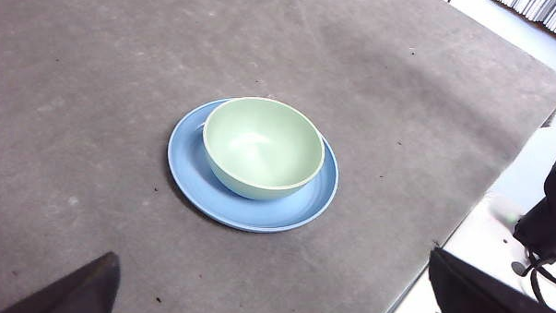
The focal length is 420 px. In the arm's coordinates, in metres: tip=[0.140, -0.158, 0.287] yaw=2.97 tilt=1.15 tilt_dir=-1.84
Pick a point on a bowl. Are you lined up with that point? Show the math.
Bowl: pixel (264, 147)
Spot straight below the gripper: below the picture
Gap right in the picture ≈ 0.035 m
Gap up in the picture ≈ 0.313 m
Picture right, in the arm's axes = (cos(yaw), sin(yaw)) = (cos(2.97), sin(2.97)) = (-0.985, 0.171)
Picture up, in the arm's axes = (-sin(yaw), cos(yaw)) = (-0.171, -0.985)
Move = gap right · picture right + gap up · picture up = 0.035 · (-0.985, 0.171) + 0.313 · (-0.171, -0.985) = (-0.088, -0.302) m
Target = tip + move = (0.140, -0.158) + (-0.088, -0.302) = (0.052, -0.460) m
Length of the move = √((-0.088)² + (-0.302)²) = 0.315 m
Lined up (within 0.02 m)? 0.315 ≥ 0.02, so no
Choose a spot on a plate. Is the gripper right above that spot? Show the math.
Plate: pixel (294, 210)
Spot straight below the gripper: below the picture
Gap right in the picture ≈ 0.073 m
Gap up in the picture ≈ 0.225 m
Picture right, in the arm's axes = (cos(yaw), sin(yaw)) = (cos(2.97), sin(2.97)) = (-0.985, 0.171)
Picture up, in the arm's axes = (-sin(yaw), cos(yaw)) = (-0.171, -0.985)
Move = gap right · picture right + gap up · picture up = 0.073 · (-0.985, 0.171) + 0.225 · (-0.171, -0.985) = (-0.110, -0.209) m
Target = tip + move = (0.140, -0.158) + (-0.110, -0.209) = (0.030, -0.367) m
Length of the move = √((-0.110)² + (-0.209)²) = 0.236 m
Lined up (within 0.02 m)? 0.236 ≥ 0.02, so no
